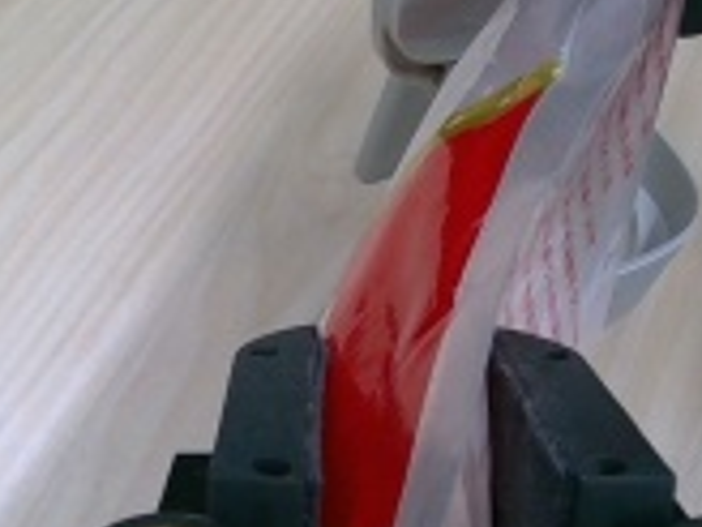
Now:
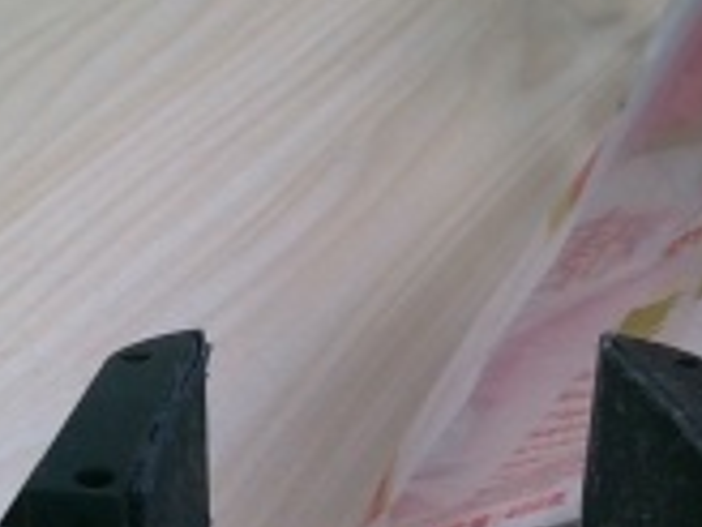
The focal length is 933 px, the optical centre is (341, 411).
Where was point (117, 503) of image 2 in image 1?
on the gripper
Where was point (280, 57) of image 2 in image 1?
[7, 352]
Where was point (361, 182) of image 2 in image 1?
[98, 490]
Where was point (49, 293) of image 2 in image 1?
out of view
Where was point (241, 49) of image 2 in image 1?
out of view
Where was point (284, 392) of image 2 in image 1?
out of view
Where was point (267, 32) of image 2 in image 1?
out of view
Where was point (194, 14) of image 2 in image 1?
out of view
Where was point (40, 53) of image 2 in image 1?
out of view
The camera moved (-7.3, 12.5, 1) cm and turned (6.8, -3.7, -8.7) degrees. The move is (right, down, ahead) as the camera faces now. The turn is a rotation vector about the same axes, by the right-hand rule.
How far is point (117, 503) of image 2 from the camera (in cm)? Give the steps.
Match in image 1: it moves with the camera, so can't triangulate
Depth ~ 7.7 cm
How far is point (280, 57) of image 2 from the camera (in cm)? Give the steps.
Match in image 1: (7, 352)
Lens distortion: small
Without the rotation = (7, 352) rotated by (-6.8, 3.7, 8.7) degrees = (78, 418)
Disparity in y = 418 - 57 = 361 px
Pixels from centre = 418 - 411 = 7 px
Depth = (focal length * move down - pixels from centre * move ahead) / disparity = (933 * 12.5 - 7 * 1) / 361 = (11662.5 - 7) / 361 = 11655.5 / 361 = 32.3 cm
